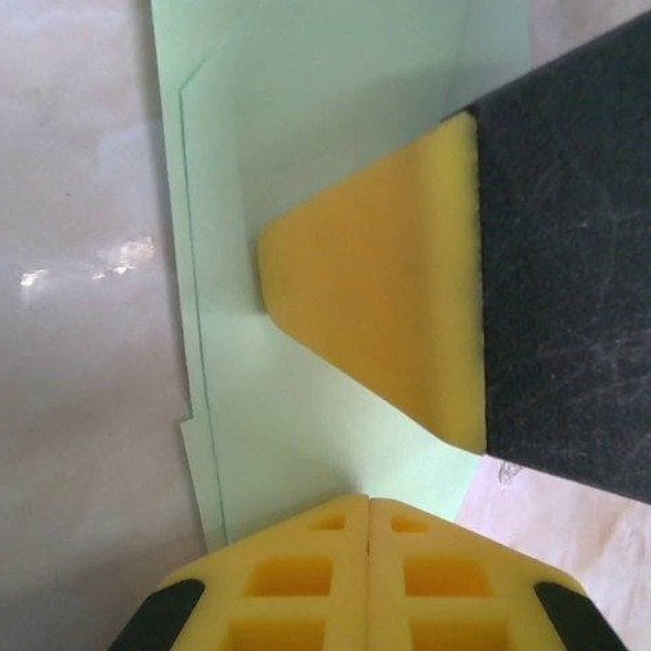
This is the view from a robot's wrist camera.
TCP aim correction toward the green sheet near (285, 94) - 14 mm to the left; 69 mm up
the green sheet depth - 83 mm
